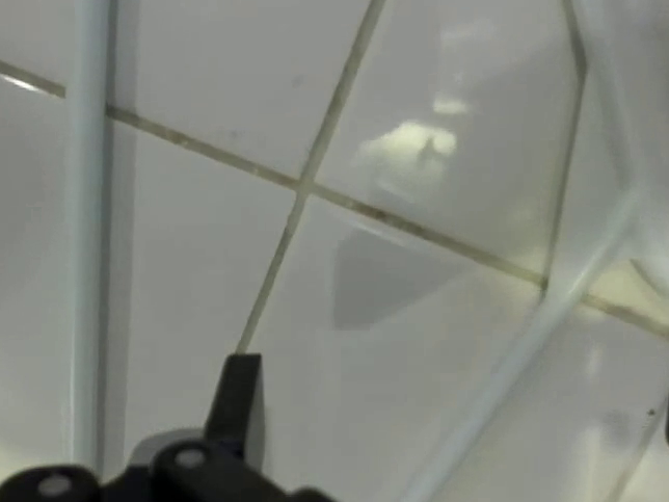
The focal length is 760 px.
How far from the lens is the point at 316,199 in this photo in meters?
0.178

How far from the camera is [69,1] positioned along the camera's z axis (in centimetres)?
16.3

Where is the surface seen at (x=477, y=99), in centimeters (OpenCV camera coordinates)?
(3.3, -3.5, 17.6)

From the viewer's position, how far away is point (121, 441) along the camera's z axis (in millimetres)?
188

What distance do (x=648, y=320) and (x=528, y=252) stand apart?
38 mm

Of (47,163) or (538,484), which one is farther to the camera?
(538,484)

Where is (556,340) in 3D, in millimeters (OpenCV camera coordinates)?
(56, 23, 193)

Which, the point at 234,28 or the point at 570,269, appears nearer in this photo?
the point at 234,28

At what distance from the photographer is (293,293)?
183 mm

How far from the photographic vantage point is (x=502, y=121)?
178 mm

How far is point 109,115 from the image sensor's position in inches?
6.64

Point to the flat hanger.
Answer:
(635, 214)

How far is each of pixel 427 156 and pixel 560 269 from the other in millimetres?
44

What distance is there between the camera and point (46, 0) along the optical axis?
0.162m

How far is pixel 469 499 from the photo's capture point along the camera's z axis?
0.661ft

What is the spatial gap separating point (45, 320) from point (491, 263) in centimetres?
10.7

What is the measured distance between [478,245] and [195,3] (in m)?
0.085
